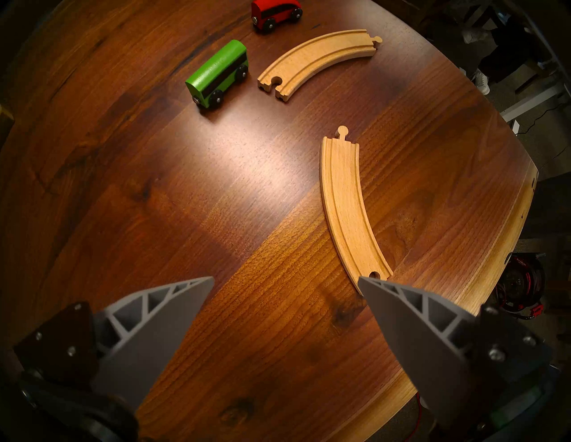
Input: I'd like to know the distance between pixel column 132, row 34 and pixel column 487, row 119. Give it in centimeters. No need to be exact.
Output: approx. 53 centimeters
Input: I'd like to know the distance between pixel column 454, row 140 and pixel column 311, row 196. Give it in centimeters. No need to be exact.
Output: approx. 21 centimeters
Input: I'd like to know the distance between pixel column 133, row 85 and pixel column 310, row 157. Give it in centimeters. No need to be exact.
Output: approx. 23 centimeters
